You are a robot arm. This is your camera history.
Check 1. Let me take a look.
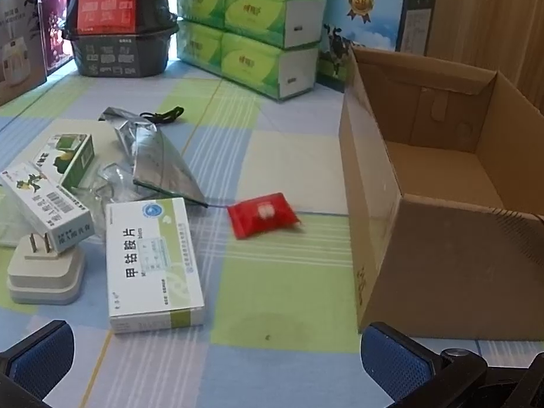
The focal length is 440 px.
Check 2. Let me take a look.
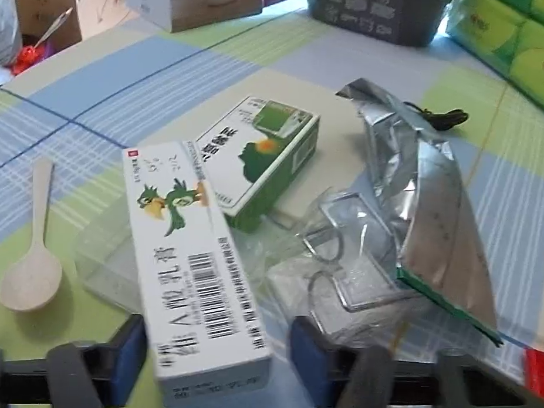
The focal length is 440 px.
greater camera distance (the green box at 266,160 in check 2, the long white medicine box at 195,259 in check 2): the green box
